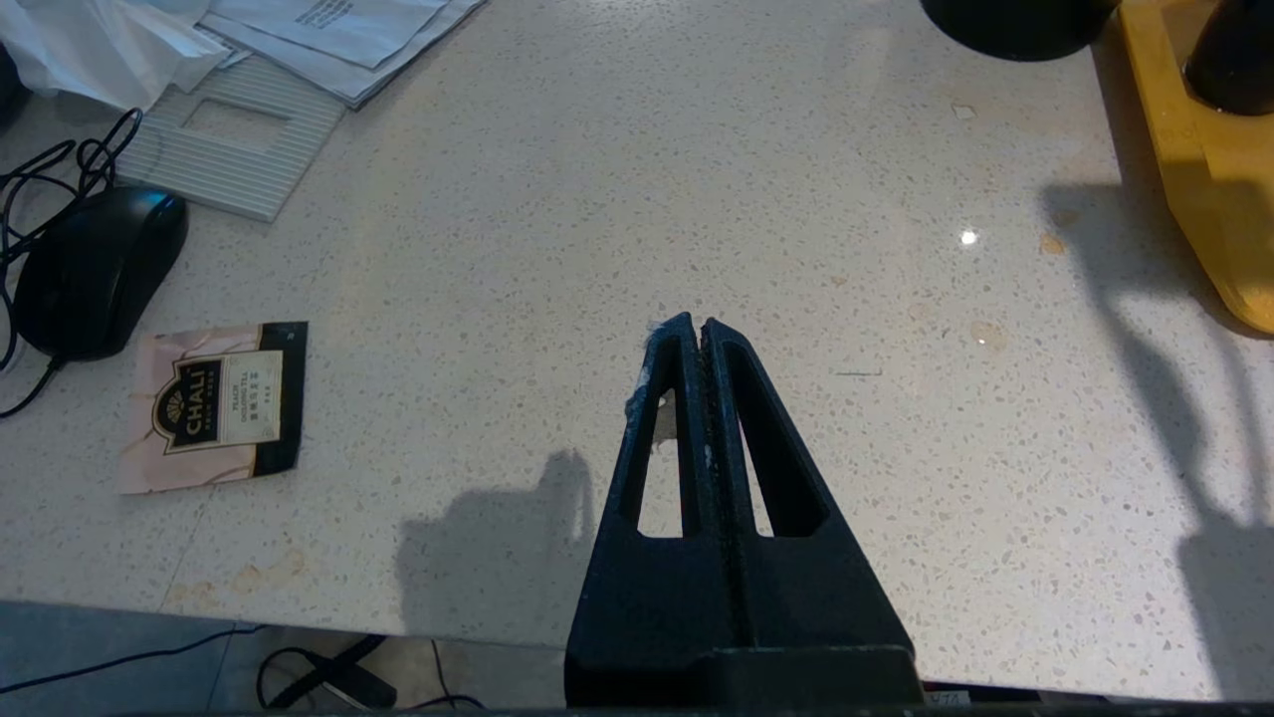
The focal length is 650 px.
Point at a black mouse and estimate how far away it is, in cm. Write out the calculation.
Pixel: (107, 247)
Endpoints: (45, 352), (142, 188)
Size in pixels = sqrt((142 - 45)**2 + (352 - 188)**2) = 191 px
Actual size ~ 10.5 cm
Distance from the camera = focal length * actual size / size in pixels = 650 * 10.5 / 191 = 35.7 cm
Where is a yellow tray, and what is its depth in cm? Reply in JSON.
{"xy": [1214, 145], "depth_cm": 41.0}
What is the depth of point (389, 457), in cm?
33.3
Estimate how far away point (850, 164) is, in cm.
40.9
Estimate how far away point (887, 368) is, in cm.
35.2
